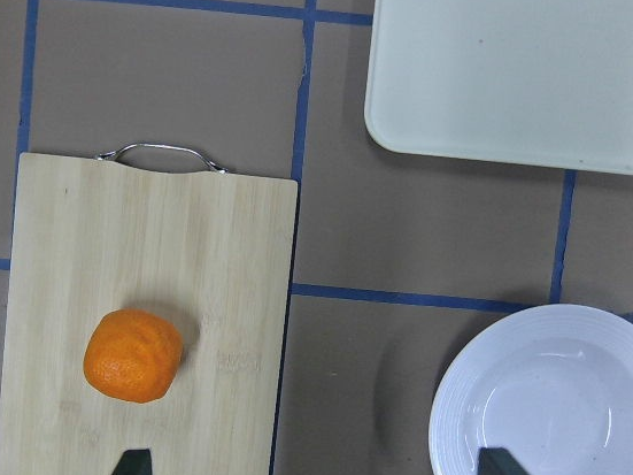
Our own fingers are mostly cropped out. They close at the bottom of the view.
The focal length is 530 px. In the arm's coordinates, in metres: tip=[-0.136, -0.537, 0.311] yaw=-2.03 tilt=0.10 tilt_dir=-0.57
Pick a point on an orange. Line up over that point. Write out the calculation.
Orange: at (133, 349)
Going straight down, the gripper lands at: (282, 330)
Error right in the picture ≈ -0.115 m
Error up in the picture ≈ -0.002 m
Picture right, in the arm's axes = (cos(yaw), sin(yaw)) = (cos(-2.03), sin(-2.03)) = (-0.443, -0.896)
Picture up, in the arm's axes = (-sin(yaw), cos(yaw)) = (0.896, -0.443)
Move = error right × picture right + error up × picture up = -0.115 × (-0.443, -0.896) + (-0.002) × (0.896, -0.443) = (0.049, 0.104) m
New position = tip + move = (-0.136, -0.537) + (0.049, 0.104) = (-0.087, -0.433) m
Distance to move = √(0.049² + 0.104²) = 0.115 m
Lined up to begin with (within 0.02 m)? 0.115 ≥ 0.02, so no
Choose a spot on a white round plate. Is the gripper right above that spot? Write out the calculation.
White round plate: at (539, 387)
Going straight down, the gripper lands at: (282, 330)
Error right in the picture ≈ 0.232 m
Error up in the picture ≈ -0.058 m
Picture right, in the arm's axes = (cos(yaw), sin(yaw)) = (cos(-2.03), sin(-2.03)) = (-0.443, -0.896)
Picture up, in the arm's axes = (-sin(yaw), cos(yaw)) = (0.896, -0.443)
Move = error right × picture right + error up × picture up = 0.232 × (-0.443, -0.896) + (-0.058) × (0.896, -0.443) = (-0.155, -0.182) m
New position = tip + move = (-0.136, -0.537) + (-0.155, -0.182) = (-0.291, -0.719) m
Distance to move = √((-0.155)² + (-0.182)²) = 0.239 m
Lined up (within 0.02 m)? 0.239 ≥ 0.02, so no
